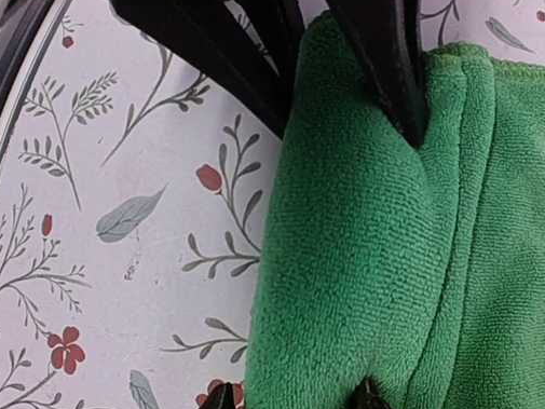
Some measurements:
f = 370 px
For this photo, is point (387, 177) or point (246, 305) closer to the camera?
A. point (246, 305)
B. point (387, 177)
B

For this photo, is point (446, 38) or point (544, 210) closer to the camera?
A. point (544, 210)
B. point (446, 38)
A

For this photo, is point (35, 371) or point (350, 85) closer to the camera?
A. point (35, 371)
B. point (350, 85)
B

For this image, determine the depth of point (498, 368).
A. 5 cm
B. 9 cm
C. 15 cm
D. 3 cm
B

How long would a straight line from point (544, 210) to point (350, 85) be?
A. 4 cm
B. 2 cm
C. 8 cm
C

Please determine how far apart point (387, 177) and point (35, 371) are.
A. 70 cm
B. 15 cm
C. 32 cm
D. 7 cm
B

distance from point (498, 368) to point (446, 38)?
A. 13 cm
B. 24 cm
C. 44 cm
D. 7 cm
A

